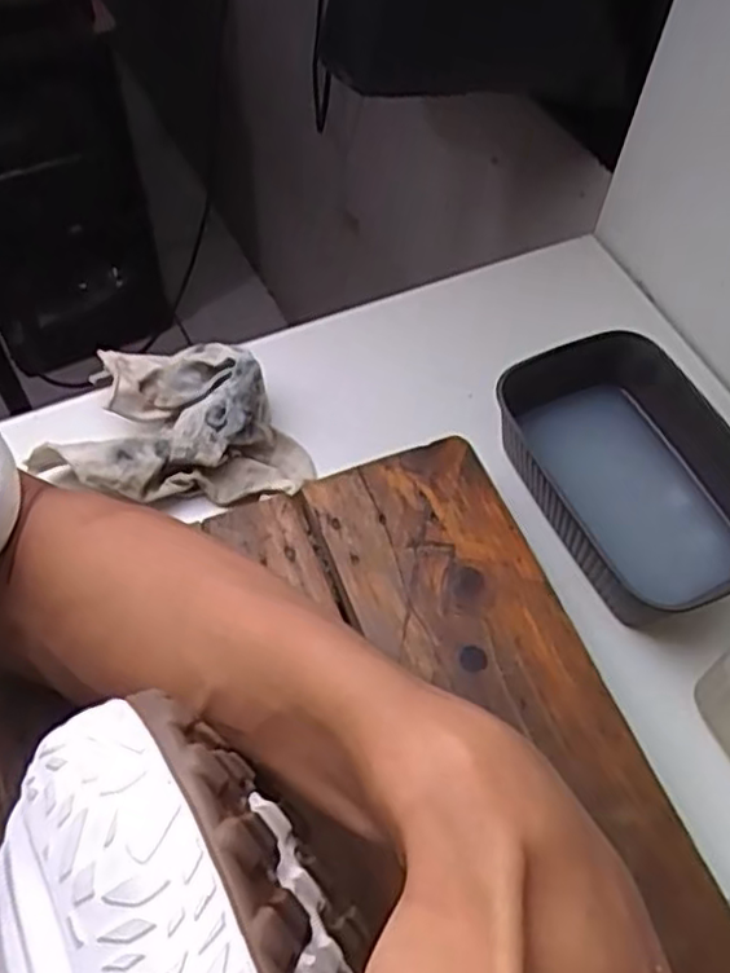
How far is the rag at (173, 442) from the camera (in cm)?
47.3
